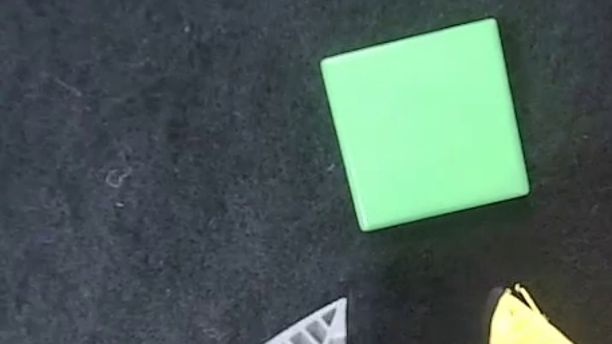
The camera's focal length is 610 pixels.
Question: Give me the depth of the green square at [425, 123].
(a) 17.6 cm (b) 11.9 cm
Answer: (b) 11.9 cm

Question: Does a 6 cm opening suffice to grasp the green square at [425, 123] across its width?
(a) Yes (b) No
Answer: (a) Yes

